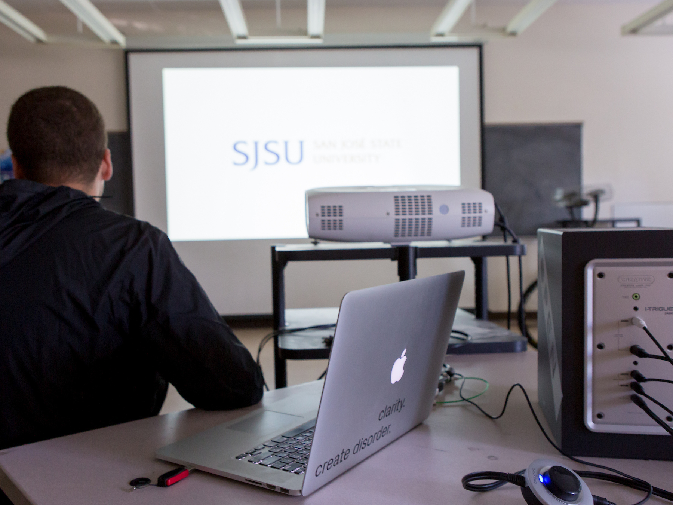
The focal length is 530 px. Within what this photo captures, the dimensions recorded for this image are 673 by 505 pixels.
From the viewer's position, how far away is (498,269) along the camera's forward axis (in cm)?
445

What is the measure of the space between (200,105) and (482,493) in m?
4.02

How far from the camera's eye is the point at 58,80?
4.23 metres

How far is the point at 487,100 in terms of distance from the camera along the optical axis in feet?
14.3

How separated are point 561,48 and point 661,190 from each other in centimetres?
145

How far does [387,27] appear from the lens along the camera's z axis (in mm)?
4370

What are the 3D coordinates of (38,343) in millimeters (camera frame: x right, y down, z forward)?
(-516, 157, 908)

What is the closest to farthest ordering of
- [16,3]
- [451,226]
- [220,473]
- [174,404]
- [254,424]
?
[220,473], [254,424], [451,226], [174,404], [16,3]

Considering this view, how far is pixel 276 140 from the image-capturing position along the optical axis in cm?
423

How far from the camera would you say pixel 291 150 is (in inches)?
167

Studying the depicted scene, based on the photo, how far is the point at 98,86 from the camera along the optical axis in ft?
13.7

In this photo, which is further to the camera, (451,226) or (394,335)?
(451,226)

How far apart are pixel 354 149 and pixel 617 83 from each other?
224 cm

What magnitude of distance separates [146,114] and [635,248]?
408 cm

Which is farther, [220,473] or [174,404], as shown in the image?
[174,404]

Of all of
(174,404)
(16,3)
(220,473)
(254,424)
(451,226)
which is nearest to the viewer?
(220,473)

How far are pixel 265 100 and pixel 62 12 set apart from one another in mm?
1773

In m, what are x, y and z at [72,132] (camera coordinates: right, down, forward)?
(-0.56, -0.25, 1.11)

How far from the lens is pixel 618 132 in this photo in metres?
4.45

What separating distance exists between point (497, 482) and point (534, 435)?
0.20m

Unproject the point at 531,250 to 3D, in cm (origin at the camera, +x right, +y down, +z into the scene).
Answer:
(164, -2, 454)

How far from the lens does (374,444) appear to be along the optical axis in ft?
2.41

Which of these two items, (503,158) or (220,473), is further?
(503,158)
